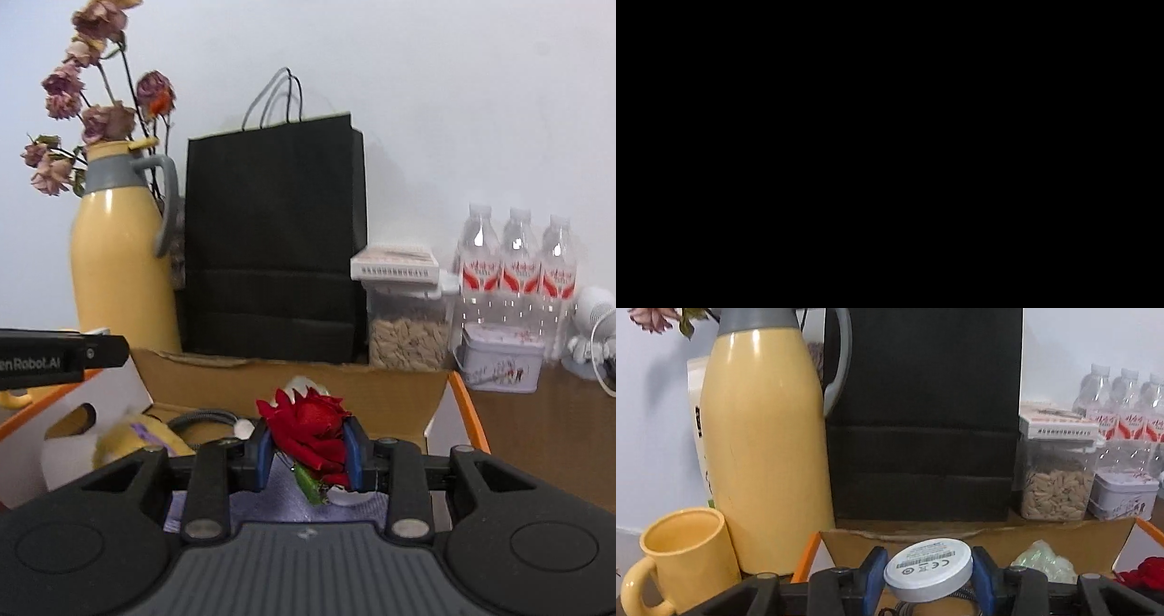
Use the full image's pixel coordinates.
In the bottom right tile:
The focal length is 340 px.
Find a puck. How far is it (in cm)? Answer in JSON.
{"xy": [928, 568], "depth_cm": 12.6}
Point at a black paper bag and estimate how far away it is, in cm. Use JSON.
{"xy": [927, 395], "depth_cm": 42.1}
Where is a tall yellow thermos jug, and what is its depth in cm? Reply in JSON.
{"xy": [764, 450], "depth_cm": 28.8}
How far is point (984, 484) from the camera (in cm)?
44.7
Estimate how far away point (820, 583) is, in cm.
9.4
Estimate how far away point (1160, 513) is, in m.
0.476
